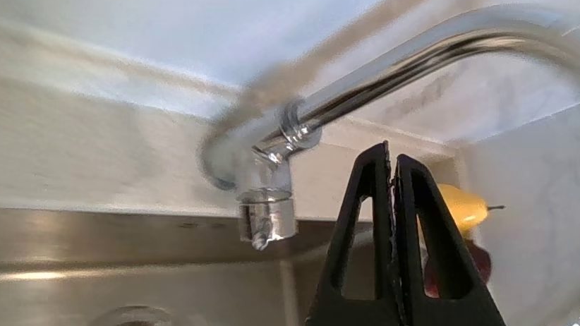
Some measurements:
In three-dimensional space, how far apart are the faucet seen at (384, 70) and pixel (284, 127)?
10.2 centimetres.

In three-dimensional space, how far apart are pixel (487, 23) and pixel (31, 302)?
50.8 centimetres.

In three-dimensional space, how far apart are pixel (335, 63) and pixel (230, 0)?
11.7 centimetres.

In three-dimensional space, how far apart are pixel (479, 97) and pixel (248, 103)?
25.7 centimetres.

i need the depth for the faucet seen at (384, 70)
31.1 centimetres.

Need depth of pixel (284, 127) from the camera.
37.8 centimetres.

